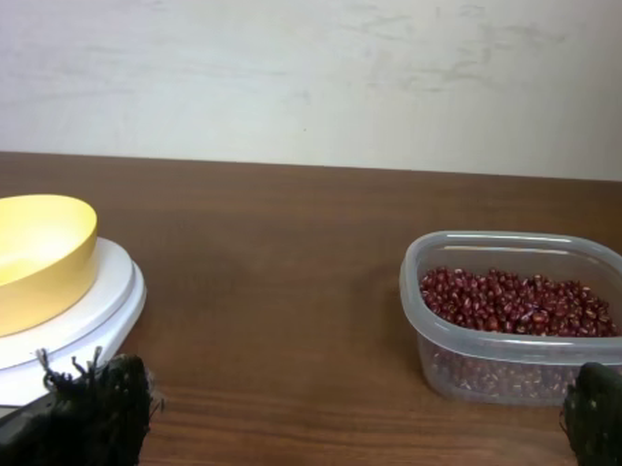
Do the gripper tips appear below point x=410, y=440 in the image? no
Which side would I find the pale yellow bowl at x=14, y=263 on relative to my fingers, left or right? left
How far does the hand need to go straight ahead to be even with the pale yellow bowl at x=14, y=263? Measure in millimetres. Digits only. 216
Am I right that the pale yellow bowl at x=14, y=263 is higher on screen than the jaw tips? yes
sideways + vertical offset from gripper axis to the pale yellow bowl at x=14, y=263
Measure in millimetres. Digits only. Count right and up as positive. (-267, -97)
